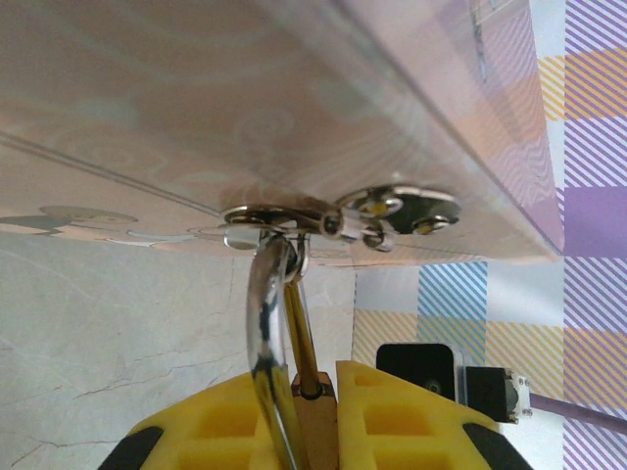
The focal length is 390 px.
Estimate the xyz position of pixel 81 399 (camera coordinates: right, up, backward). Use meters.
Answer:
(-0.084, -0.061, -0.141)

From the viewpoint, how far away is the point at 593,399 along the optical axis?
17.79 inches

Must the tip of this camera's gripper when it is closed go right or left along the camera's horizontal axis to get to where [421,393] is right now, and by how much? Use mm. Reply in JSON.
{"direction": "right", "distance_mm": 21}

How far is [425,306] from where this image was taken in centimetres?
53.1

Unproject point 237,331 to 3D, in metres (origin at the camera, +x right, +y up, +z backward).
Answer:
(-0.044, -0.059, -0.240)

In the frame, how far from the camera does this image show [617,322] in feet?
1.48

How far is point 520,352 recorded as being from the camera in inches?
19.07

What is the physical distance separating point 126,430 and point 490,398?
0.519ft

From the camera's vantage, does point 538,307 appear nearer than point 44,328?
No

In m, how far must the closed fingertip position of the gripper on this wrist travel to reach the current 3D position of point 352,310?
0.41

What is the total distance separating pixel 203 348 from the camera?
208mm

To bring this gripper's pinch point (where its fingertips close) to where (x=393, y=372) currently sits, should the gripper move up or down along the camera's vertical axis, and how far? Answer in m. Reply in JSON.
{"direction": "down", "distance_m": 0.031}

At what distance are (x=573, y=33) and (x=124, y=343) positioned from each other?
2.046 ft

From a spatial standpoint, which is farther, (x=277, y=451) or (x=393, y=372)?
(x=393, y=372)

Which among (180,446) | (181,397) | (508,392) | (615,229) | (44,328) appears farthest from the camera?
(615,229)

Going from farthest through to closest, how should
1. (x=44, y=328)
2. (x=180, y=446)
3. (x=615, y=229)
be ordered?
(x=615, y=229)
(x=44, y=328)
(x=180, y=446)

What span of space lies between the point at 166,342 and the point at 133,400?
0.03 meters

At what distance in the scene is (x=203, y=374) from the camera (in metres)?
0.21

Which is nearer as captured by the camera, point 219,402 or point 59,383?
point 219,402

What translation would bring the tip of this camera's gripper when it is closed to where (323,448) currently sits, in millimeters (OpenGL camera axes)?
(2, -4, 23)

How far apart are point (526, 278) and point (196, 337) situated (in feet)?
1.46

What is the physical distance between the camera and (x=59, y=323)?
0.13 metres

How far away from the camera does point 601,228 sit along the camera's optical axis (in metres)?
0.47

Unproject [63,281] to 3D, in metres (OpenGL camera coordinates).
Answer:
(-0.086, -0.016, -0.133)

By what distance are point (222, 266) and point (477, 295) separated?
1.314 ft

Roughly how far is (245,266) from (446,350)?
0.13 m

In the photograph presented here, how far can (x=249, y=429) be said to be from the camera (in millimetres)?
69
